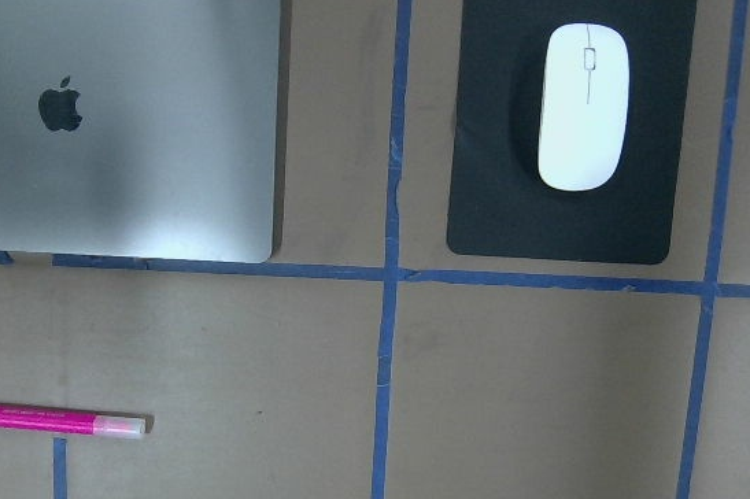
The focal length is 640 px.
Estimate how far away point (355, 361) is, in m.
0.484
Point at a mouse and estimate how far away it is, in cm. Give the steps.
Location: (586, 87)
Edges: (577, 190), (592, 24)
Apparent span = sqrt((592 - 577)^2 + (190 - 24)^2) = 167 px
True span ≈ 11.2 cm
Distance from the camera = focal length * true span / apparent span = 640 * 11.2 / 167 = 42.9 cm
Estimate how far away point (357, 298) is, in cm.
47.7
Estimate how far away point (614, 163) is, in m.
0.447
